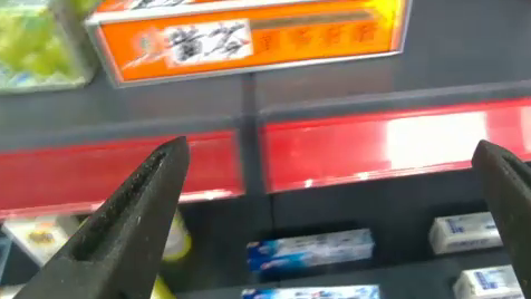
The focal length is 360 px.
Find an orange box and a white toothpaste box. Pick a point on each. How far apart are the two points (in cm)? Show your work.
Orange box: pixel (214, 31), depth: about 22.2 cm
White toothpaste box: pixel (486, 288), depth: about 51.9 cm
Difference across the image: about 40.7 cm
Depth difference = 51.9 - 22.2 = 29.7 cm
Straight-line distance = sqrt(difference across the image^2 + depth difference^2) = sqrt(40.7^2 + 29.7^2) = 50.4 cm
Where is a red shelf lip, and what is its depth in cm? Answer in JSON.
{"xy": [330, 151], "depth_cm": 22.3}
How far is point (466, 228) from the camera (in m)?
0.60
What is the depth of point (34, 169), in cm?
20.5
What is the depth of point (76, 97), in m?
0.23
